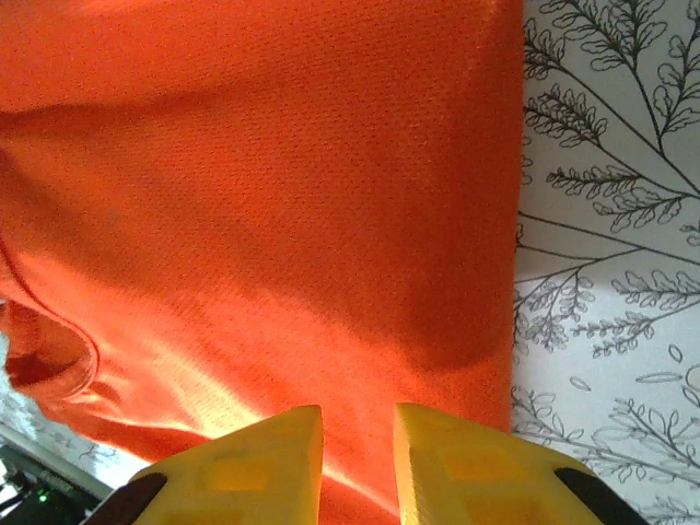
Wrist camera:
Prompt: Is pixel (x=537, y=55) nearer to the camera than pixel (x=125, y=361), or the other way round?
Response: It looks like pixel (x=537, y=55) is nearer.

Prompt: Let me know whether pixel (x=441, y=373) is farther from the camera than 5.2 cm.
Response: yes

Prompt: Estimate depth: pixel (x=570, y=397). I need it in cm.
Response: I'd say 11.8 cm.

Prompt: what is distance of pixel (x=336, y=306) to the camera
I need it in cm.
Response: Looks like 10.6 cm.

